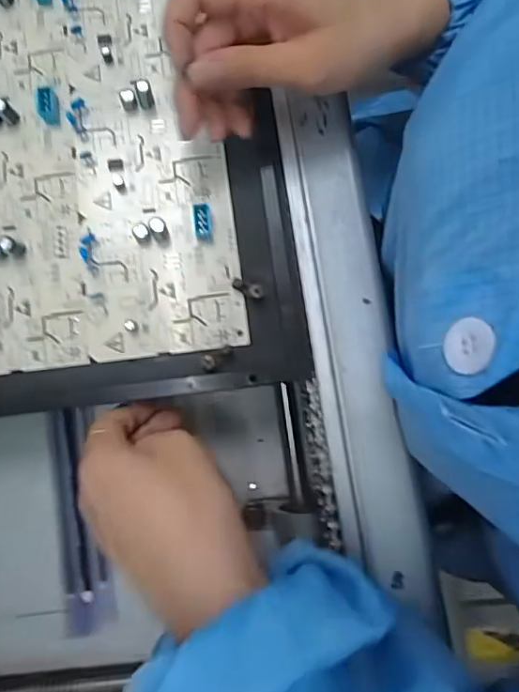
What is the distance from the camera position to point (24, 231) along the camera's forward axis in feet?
1.035

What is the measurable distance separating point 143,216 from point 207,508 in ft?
0.572

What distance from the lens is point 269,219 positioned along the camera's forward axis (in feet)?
1.092

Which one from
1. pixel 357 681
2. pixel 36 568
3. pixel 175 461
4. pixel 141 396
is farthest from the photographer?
pixel 36 568

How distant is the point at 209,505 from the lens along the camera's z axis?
25.4 centimetres

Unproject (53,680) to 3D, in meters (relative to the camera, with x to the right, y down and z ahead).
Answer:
(-0.139, 0.216, 0.382)

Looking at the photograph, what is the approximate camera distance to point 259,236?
1.086ft

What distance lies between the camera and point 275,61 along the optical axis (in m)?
0.249

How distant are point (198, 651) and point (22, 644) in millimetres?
268

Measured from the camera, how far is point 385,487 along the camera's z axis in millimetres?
321

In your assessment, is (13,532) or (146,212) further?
(13,532)

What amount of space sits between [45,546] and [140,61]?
1.197 ft

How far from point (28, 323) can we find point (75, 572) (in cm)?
19.5

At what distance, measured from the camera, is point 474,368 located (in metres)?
0.198

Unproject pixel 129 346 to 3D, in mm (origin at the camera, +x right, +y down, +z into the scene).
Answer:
(-80, -2, 320)

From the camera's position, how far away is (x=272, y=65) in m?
0.250

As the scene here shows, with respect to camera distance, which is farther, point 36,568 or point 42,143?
point 36,568

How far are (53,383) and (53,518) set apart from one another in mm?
162

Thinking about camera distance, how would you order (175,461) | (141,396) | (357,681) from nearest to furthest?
(357,681) → (175,461) → (141,396)

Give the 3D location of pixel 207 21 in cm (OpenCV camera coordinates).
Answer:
(-2.6, -16.5, 24.5)

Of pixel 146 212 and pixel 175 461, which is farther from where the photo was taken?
pixel 146 212

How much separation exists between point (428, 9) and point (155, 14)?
0.580 feet

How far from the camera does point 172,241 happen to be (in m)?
0.323
